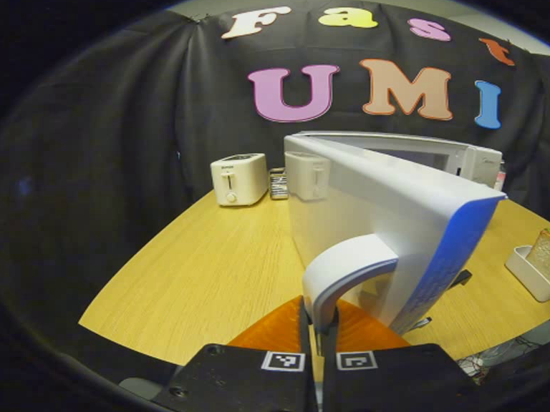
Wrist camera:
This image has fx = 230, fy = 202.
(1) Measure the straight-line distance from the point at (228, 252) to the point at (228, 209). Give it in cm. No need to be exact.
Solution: That's roughly 23 centimetres.
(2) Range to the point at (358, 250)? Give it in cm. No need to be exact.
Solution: I'd estimate 10 centimetres.
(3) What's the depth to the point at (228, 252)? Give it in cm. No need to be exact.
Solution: That's 41 centimetres.
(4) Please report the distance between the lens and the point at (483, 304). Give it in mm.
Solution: 187 millimetres.
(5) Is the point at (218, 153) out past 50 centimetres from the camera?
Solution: Yes
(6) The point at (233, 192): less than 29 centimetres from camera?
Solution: No
